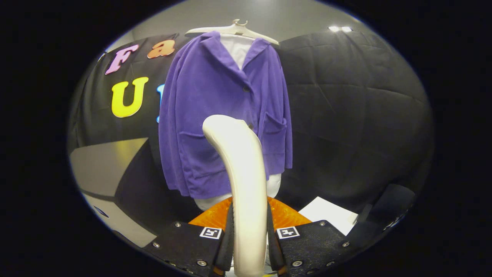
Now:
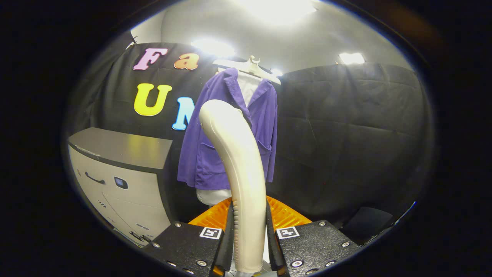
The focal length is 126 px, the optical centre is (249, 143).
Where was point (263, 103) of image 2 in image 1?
[263, 63]
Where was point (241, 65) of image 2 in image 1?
[224, 28]
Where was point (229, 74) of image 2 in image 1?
[207, 36]
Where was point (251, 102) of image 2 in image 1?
[247, 63]
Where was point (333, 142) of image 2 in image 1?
[352, 110]
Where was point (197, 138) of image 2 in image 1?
[173, 126]
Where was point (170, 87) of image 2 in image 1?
[146, 79]
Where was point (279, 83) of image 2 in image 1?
[276, 44]
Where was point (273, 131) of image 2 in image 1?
[284, 99]
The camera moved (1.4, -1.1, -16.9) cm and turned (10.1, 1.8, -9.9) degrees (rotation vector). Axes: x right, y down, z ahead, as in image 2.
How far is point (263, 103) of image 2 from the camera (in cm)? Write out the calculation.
In image 1: (263, 63)
Lens distortion: too large to triangulate
Depth by eye ≈ 52.1 cm
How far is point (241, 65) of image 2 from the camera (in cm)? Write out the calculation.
In image 1: (224, 28)
Lens distortion: too large to triangulate
Depth by eye ≈ 49.0 cm
